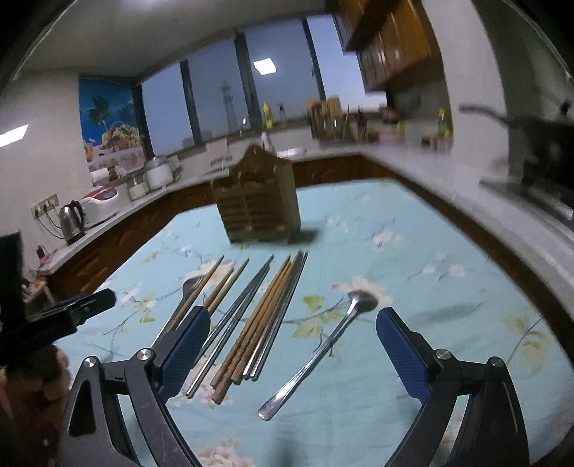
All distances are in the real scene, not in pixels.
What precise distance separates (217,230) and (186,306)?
0.937 ft

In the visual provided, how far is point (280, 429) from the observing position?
0.128m

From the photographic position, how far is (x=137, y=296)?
32.7 centimetres

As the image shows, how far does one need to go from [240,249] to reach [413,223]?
33.2 centimetres

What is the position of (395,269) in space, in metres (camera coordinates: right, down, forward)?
(0.139, 0.031, 0.271)

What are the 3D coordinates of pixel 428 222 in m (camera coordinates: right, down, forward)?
(0.264, -0.047, 0.365)

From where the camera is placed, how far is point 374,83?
4.110 feet

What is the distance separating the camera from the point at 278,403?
5.89 inches

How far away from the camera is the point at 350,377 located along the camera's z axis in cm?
15.9

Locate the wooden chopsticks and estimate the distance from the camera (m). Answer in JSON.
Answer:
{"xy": [258, 323], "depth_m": 0.238}

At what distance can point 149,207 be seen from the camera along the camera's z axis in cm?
130.2

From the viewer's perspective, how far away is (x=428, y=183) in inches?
18.16

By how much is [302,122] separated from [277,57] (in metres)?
0.801

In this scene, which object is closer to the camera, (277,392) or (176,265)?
(277,392)

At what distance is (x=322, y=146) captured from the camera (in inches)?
65.23

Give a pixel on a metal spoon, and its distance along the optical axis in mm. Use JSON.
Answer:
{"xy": [323, 350], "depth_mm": 191}

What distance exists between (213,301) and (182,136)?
234.2 centimetres

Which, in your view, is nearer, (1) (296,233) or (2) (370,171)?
(1) (296,233)

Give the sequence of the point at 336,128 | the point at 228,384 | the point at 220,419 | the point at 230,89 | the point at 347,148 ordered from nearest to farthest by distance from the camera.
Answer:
1. the point at 220,419
2. the point at 228,384
3. the point at 347,148
4. the point at 336,128
5. the point at 230,89
